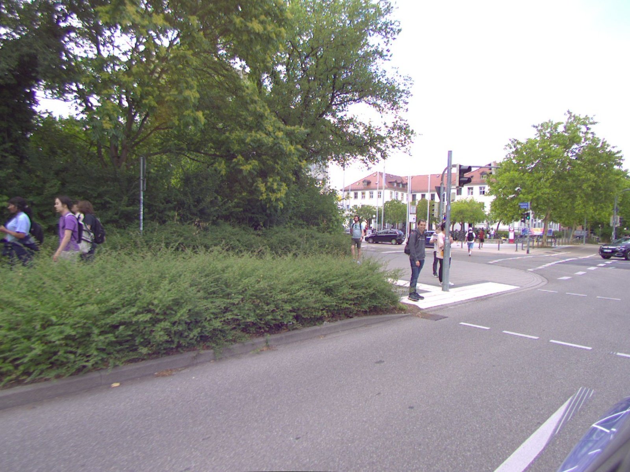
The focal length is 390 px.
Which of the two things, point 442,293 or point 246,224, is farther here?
point 246,224

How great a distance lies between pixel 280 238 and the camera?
13649 millimetres

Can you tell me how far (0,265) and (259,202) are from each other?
10.9 meters

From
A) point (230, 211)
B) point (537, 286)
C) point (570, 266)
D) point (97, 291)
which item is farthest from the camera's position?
point (570, 266)

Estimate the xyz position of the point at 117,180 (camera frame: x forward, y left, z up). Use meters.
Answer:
(11.54, 6.04, 1.63)

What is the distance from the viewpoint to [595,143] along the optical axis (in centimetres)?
3422

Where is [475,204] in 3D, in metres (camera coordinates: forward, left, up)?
(58.92, -23.41, 4.42)

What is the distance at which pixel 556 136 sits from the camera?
40873mm

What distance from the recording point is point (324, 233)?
50.7 feet

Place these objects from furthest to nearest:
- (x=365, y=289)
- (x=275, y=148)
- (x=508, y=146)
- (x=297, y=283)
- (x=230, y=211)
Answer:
(x=508, y=146) > (x=275, y=148) > (x=230, y=211) > (x=365, y=289) > (x=297, y=283)

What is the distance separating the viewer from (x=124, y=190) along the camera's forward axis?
1110 cm

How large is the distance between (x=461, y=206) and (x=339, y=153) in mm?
36549

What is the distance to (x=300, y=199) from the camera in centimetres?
1598

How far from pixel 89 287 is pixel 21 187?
774 cm

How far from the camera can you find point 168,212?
11888mm

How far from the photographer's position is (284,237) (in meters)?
13.8

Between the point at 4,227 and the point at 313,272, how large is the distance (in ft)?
16.3

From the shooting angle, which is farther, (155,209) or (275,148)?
(275,148)

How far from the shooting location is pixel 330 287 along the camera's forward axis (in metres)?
6.37

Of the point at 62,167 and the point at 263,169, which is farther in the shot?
the point at 263,169

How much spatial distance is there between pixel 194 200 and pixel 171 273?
8.69 metres

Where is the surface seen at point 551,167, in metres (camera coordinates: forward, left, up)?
(36.04, -20.95, 5.89)

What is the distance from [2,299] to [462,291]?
364 inches
